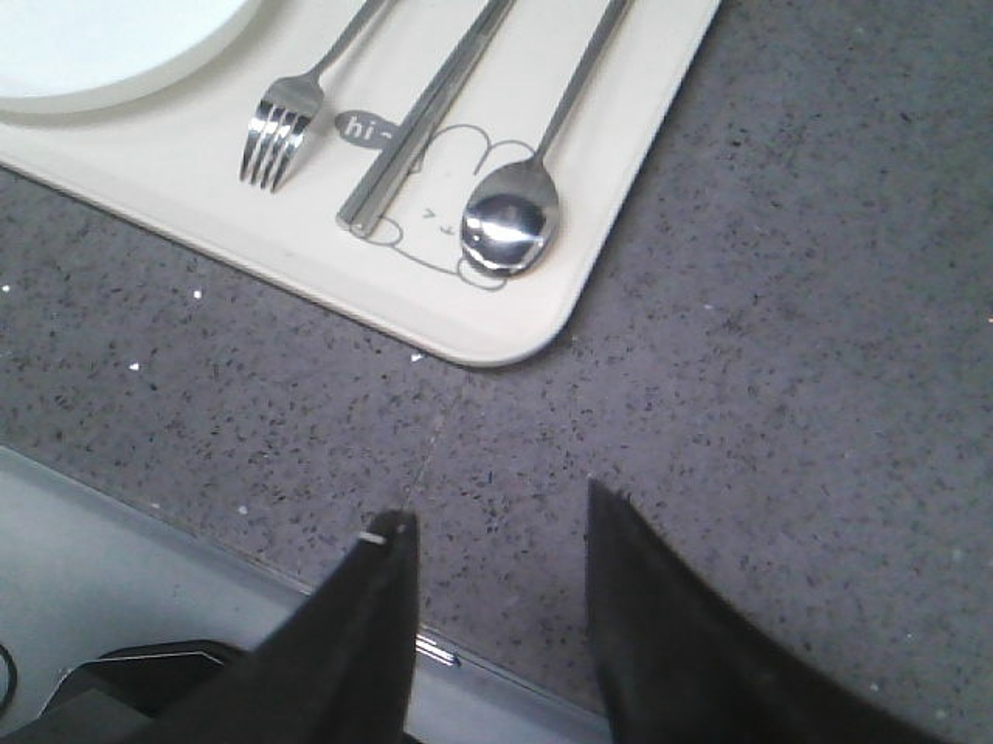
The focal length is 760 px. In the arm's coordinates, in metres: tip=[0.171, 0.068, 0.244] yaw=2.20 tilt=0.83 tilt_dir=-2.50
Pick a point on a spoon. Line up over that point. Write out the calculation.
Spoon: at (512, 216)
Spot straight below the gripper: (516, 655)
Offset right in the image ≈ 0.003 m
Offset up in the image ≈ 0.156 m
Image right, in the arm's axes = (cos(yaw), sin(yaw)) = (cos(2.20), sin(2.20)) = (-0.589, 0.808)
Image up, in the arm's axes = (-sin(yaw), cos(yaw)) = (-0.808, -0.589)
Move = offset right × image right + offset up × image up = 0.003 × (-0.589, 0.808) + 0.156 × (-0.808, -0.589) = (-0.128, -0.089) m
New position = tip + move = (0.171, 0.068) + (-0.128, -0.089) = (0.043, -0.021) m
Distance to move = √((-0.128)² + (-0.089)²) = 0.156 m
Already lined up (within 0.02 m)? 0.156 ≥ 0.02, so no
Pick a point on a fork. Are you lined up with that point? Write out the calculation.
Fork: at (290, 101)
Spot straight below the gripper: (516, 655)
Offset right in the image ≈ -0.086 m
Offset up in the image ≈ 0.208 m
Image right, in the arm's axes = (cos(yaw), sin(yaw)) = (cos(2.20), sin(2.20)) = (-0.589, 0.808)
Image up, in the arm's axes = (-sin(yaw), cos(yaw)) = (-0.808, -0.589)
Move = offset right × image right + offset up × image up = -0.086 × (-0.589, 0.808) + 0.208 × (-0.808, -0.589) = (-0.117, -0.192) m
New position = tip + move = (0.171, 0.068) + (-0.117, -0.192) = (0.054, -0.124) m
Distance to move = √((-0.117)² + (-0.192)²) = 0.225 m
Lined up (within 0.02 m)? 0.225 ≥ 0.02, so no
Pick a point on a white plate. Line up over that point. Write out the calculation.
White plate: at (73, 55)
Spot straight below the gripper: (516, 655)
Offset right in the image ≈ -0.188 m
Offset up in the image ≈ 0.247 m
Image right, in the arm's axes = (cos(yaw), sin(yaw)) = (cos(2.20), sin(2.20)) = (-0.589, 0.808)
Image up, in the arm's axes = (-sin(yaw), cos(yaw)) = (-0.808, -0.589)
Move = offset right × image right + offset up × image up = -0.188 × (-0.589, 0.808) + 0.247 × (-0.808, -0.589) = (-0.089, -0.297) m
New position = tip + move = (0.171, 0.068) + (-0.089, -0.297) = (0.082, -0.229) m
Distance to move = √((-0.089)² + (-0.297)²) = 0.310 m
Already lined up (within 0.02 m)? 0.310 ≥ 0.02, so no
